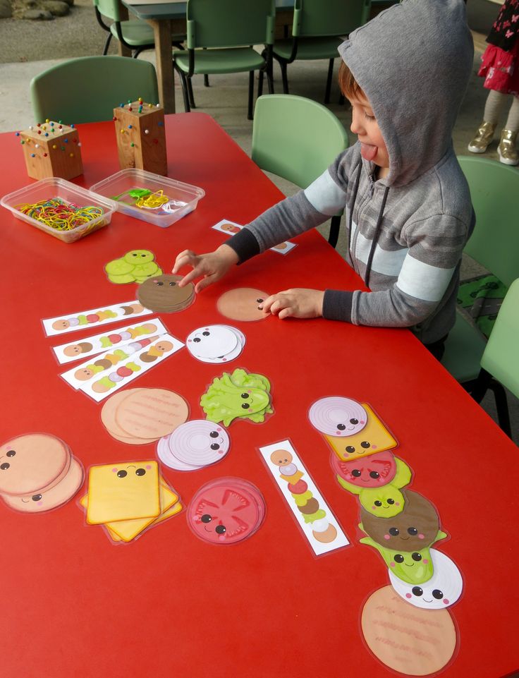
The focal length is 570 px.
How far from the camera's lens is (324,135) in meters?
1.64

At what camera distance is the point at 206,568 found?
2.16 ft

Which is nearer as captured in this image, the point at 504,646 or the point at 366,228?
the point at 504,646

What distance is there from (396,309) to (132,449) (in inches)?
20.5

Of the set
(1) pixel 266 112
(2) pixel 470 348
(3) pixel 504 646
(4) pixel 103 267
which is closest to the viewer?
(3) pixel 504 646

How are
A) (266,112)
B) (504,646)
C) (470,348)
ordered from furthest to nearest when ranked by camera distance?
(266,112) > (470,348) > (504,646)

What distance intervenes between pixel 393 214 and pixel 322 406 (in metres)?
0.45

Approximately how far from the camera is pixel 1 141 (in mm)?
1607

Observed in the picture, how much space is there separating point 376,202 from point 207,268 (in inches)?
14.3

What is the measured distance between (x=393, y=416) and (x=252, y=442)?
0.22 metres

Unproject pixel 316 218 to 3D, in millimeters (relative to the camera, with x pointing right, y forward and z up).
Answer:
(128, 1267, 268)

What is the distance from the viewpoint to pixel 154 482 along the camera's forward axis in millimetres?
748

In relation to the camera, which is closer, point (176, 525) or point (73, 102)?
point (176, 525)

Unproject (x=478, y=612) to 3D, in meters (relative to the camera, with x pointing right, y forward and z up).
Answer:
(0.24, 0.63, -0.30)

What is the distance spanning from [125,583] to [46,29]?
6035 mm

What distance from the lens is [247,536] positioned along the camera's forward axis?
694 mm

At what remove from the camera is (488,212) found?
53.4 inches

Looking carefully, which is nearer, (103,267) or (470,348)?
(103,267)

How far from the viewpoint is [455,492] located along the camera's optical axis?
2.48ft

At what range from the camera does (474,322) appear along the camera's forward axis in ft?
4.87

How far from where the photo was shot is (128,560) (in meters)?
0.66

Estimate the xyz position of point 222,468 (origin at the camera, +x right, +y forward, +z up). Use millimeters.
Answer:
(-50, 771, -175)

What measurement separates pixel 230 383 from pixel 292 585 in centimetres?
33
